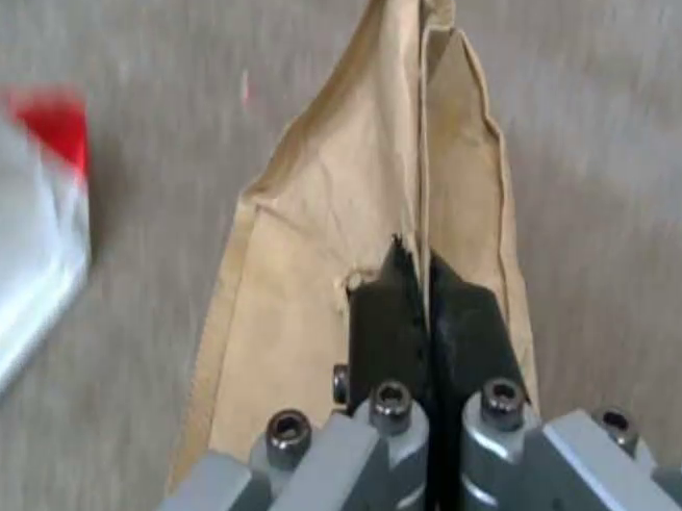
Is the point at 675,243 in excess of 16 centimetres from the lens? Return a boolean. True
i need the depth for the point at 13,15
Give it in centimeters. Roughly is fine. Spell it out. Twenty-nine centimetres
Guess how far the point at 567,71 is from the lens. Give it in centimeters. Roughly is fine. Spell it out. Twenty-seven centimetres
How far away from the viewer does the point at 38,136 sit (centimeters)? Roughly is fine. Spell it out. Twenty-two centimetres
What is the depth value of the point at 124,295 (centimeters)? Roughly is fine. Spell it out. Twenty-one centimetres
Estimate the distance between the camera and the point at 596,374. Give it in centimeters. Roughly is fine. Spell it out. Nineteen centimetres
